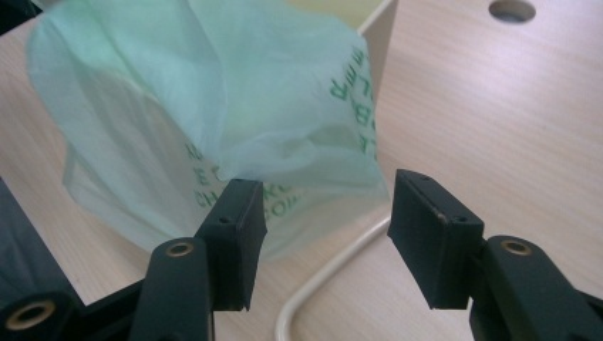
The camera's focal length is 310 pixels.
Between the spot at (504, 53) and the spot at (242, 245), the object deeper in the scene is the spot at (504, 53).
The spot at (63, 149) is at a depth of 0.327 meters.
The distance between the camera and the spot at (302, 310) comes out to 0.225 meters.
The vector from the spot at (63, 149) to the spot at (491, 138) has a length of 0.429 meters.
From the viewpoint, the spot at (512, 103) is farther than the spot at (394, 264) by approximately 0.062 meters.
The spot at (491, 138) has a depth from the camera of 0.278 meters.
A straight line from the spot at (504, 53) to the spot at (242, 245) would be 0.372 meters long.
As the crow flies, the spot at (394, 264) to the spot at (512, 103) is 0.200 meters.
